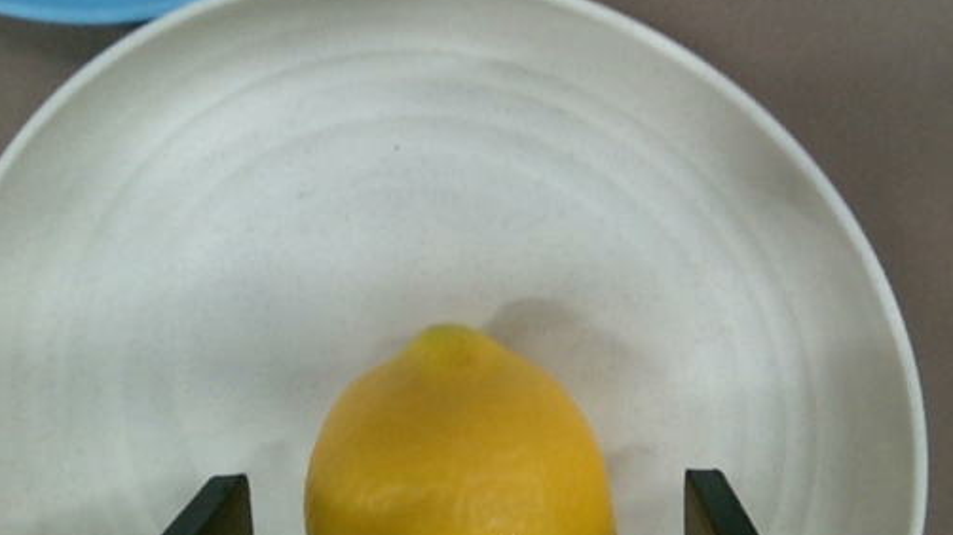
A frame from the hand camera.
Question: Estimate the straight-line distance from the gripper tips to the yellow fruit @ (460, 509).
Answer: roughly 38 mm

